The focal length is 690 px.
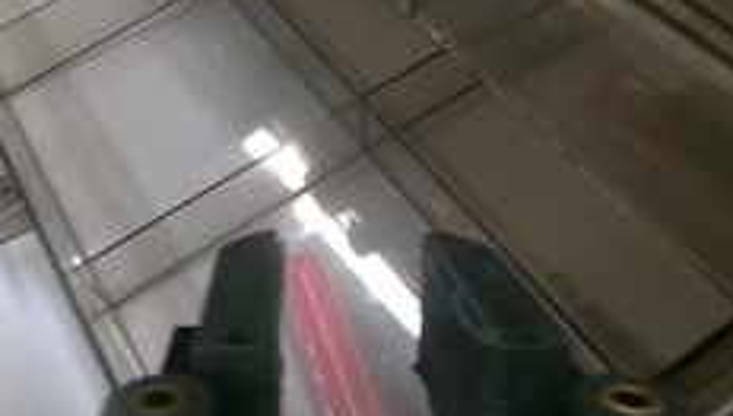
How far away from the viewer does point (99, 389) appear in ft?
0.42

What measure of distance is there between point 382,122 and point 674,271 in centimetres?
6.8

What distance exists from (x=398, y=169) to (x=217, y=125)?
0.04 metres

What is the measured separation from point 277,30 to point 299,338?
85 mm

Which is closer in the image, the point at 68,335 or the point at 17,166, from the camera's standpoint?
the point at 68,335

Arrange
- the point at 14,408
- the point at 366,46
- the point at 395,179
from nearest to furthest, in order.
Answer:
1. the point at 14,408
2. the point at 395,179
3. the point at 366,46

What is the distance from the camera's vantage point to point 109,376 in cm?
13.1

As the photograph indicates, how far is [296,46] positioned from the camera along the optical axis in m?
0.18

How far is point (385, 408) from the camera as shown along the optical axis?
12.6 cm

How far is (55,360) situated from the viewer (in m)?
0.13

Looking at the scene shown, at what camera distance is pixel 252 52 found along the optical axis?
6.93 inches

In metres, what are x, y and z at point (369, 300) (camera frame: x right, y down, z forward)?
(0.000, 0.018, 0.138)

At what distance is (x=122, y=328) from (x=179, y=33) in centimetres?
8.4

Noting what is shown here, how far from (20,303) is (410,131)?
0.307 feet

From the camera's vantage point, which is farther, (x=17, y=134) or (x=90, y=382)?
(x=17, y=134)

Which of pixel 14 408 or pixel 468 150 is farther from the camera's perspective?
pixel 468 150

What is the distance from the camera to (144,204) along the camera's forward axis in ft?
0.50

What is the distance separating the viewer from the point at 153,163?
158 mm

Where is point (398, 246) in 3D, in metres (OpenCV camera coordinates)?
(0.006, 0.008, 0.145)

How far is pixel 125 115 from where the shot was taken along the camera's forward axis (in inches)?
6.56

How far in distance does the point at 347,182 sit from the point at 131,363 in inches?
2.36

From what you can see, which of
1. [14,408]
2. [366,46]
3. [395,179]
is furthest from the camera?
[366,46]

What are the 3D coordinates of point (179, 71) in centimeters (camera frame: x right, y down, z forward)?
(-4.8, -3.5, 17.4)
